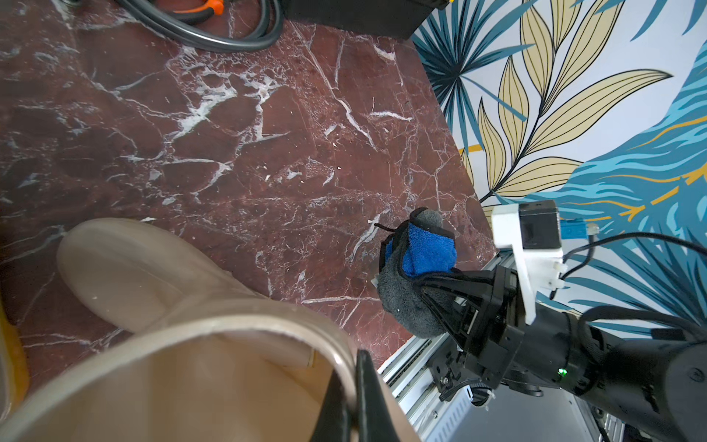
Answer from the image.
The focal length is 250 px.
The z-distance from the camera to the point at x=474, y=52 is 59.4 centimeters.
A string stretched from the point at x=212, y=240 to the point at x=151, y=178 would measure 9.1 centimeters.
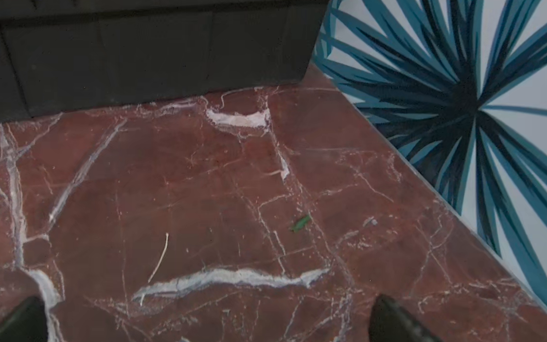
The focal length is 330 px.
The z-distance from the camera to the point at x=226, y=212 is 25.6 centimeters.
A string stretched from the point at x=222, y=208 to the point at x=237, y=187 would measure 2.3 centimeters.
